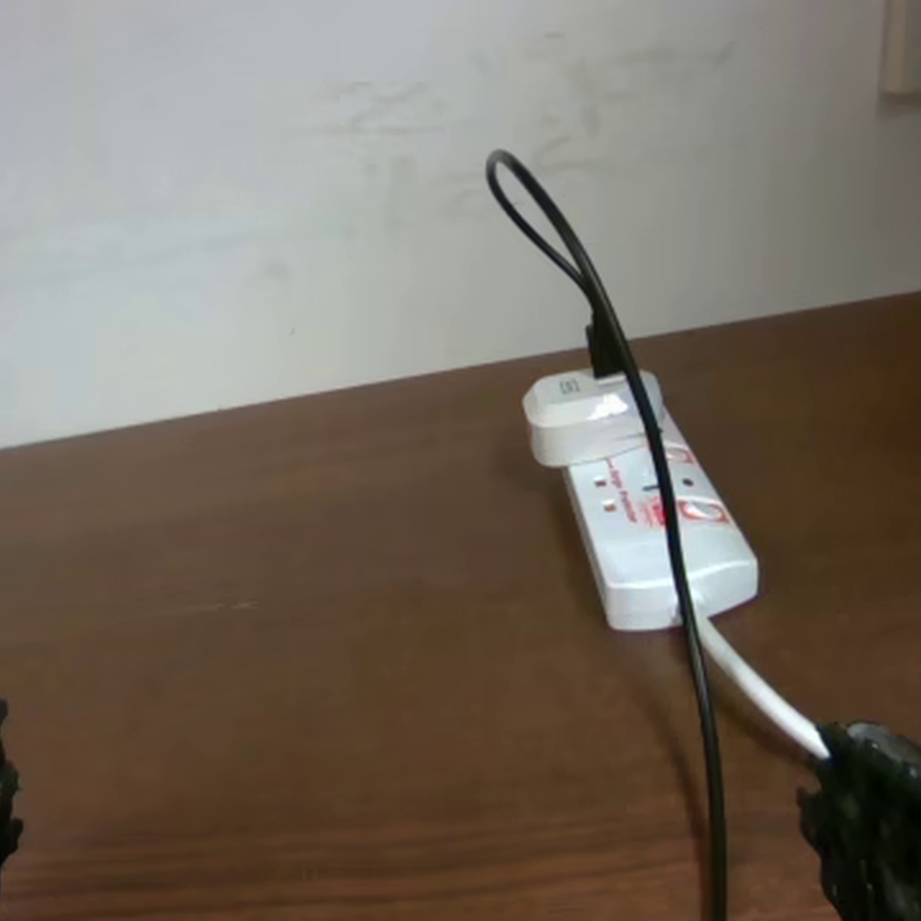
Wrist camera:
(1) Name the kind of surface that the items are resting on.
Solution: They are resting on a brown, wood-look surface.
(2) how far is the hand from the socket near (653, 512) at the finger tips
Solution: 30.1 cm
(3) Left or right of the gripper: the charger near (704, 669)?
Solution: right
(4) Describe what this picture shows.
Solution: A white power strip with a white charger plugged into it lies on a brown wooden surface near a pale wall, with a black cable looping up from the charger and dark gripper tips at the lower edges.
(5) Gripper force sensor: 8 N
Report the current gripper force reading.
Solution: The gripper force reading is 8 N.
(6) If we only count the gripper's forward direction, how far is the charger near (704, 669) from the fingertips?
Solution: 17.9 cm
